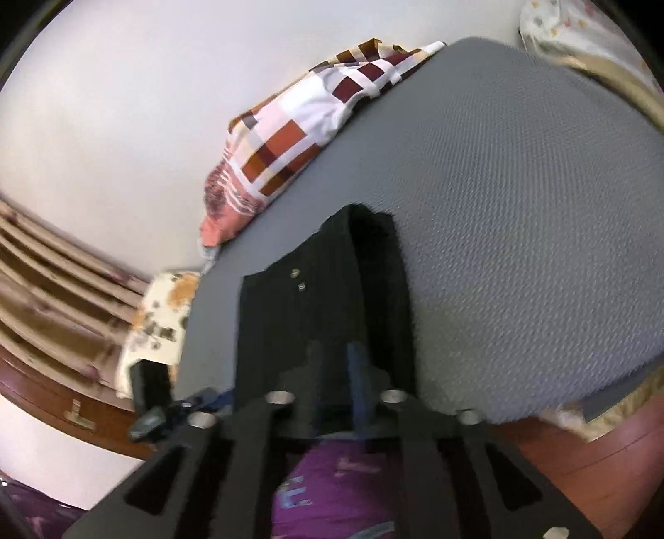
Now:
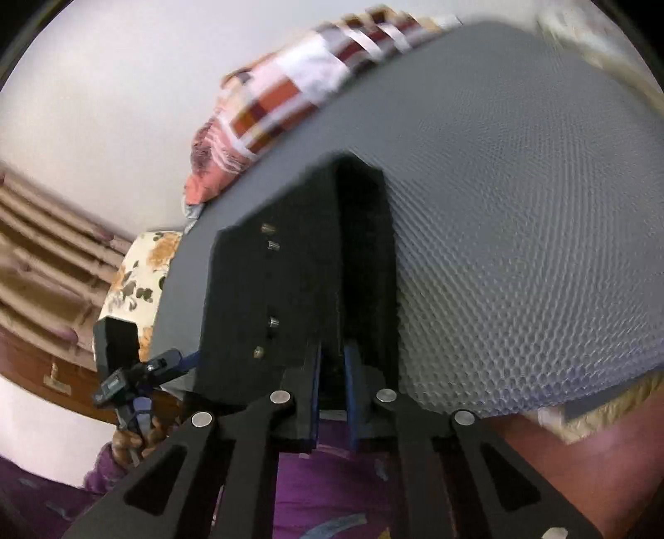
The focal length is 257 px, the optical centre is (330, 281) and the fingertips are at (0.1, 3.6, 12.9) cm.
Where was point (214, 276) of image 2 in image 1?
[243, 318]
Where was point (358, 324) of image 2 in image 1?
[380, 350]
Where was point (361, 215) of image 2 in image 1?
[374, 257]
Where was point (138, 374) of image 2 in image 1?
[174, 411]
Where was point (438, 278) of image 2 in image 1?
[447, 306]
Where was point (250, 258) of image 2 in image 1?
[275, 300]
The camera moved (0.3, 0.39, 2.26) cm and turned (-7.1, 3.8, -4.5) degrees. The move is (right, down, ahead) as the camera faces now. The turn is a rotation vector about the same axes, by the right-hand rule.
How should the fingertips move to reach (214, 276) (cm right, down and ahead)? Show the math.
Same point in image 1: (243, 318)
Lens distortion: small
Without the rotation = (243, 318) rotated by (7.1, -3.8, 4.5) degrees = (223, 279)
Parallax in x = 223 - 214 = 9 px, too small to triangulate
Depth by eye ≈ 27.9 cm
Right of the camera ≈ -13.5 cm
Down from the camera ≈ -0.5 cm
From the fingertips = (right, down, depth) - fingertips = (-13.5, -0.5, 27.9) - (0.1, 3.6, 12.9) = (-13.6, -4.1, 15.0) cm
Would closing now pinch that exact spot? no
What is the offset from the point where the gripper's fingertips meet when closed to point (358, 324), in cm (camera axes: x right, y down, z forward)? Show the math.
Same point in image 1: (380, 350)
Lens distortion: small
Without the rotation = (380, 350) rotated by (7.1, -3.8, 4.5) degrees = (357, 319)
Parallax in y = 319 - 324 = -5 px, too small to triangulate
Depth by eye ≈ 13.6 cm
Right of the camera = (x - centre x) * depth / focal length = (358 - 330) * 13.6 / 257 = 1.5 cm
Down from the camera = (y - centre y) * depth / focal length = (324 - 281) * 13.6 / 257 = 2.3 cm
From the fingertips = (right, down, depth) - fingertips = (1.5, 2.3, 13.6) - (0.1, 3.6, 12.9) = (1.4, -1.3, 0.7) cm
Would closing now pinch that exact spot? maybe
